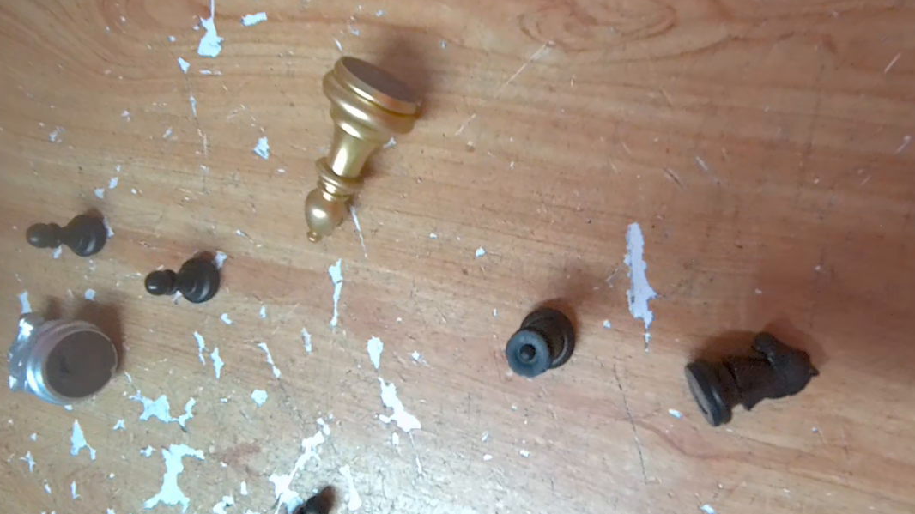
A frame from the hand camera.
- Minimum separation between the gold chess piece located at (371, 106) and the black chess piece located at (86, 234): 10.2 cm
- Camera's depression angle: 69°
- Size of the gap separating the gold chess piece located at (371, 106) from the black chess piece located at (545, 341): 6.3 cm
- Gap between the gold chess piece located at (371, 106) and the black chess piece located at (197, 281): 4.8 cm
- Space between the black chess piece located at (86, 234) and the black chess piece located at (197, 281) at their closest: 4.7 cm
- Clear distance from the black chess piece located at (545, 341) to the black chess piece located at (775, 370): 3.3 cm
